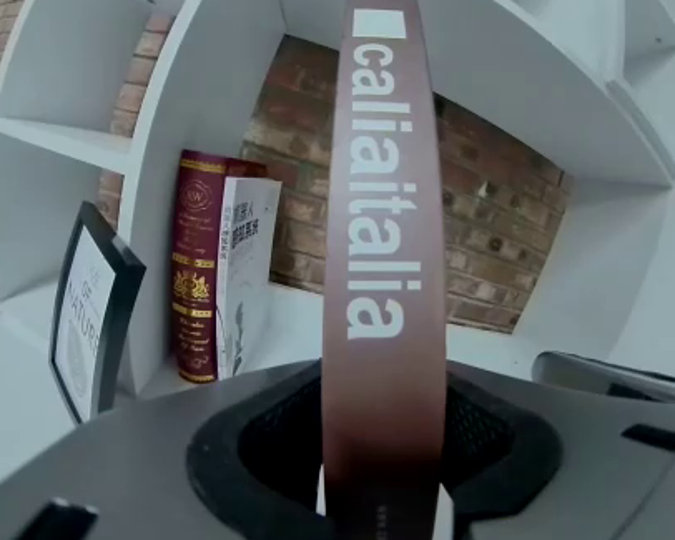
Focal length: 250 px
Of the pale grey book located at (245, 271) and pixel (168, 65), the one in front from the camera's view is pixel (168, 65).
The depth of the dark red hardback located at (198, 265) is 10 inches.
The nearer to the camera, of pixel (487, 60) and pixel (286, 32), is pixel (487, 60).
